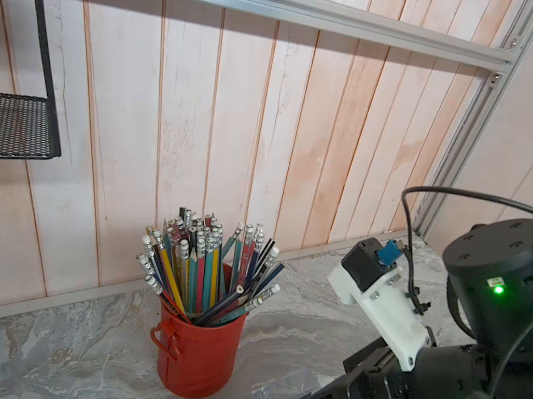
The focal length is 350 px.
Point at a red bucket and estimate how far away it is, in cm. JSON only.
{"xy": [195, 367], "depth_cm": 37.0}
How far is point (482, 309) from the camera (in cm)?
19.9
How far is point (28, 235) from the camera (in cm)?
42.8
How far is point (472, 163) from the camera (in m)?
0.765
